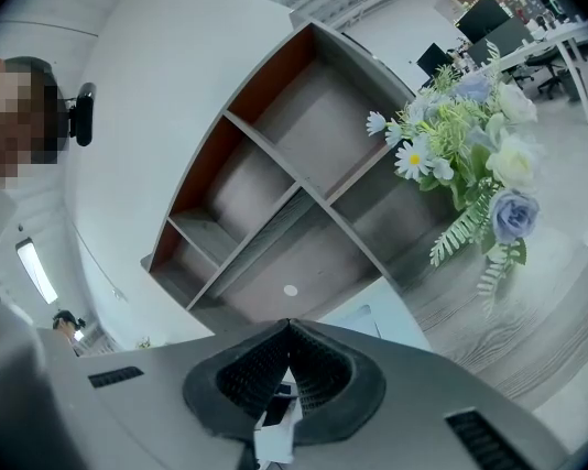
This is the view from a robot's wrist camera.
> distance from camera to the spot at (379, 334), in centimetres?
approx. 25.2 centimetres
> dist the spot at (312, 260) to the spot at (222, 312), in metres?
approx. 0.458 metres
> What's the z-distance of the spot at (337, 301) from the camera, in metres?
approx. 0.514 metres
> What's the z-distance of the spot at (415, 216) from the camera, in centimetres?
approx. 40.4 centimetres
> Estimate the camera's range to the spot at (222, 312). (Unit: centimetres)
approx. 64.0 centimetres
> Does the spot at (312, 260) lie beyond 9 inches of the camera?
yep
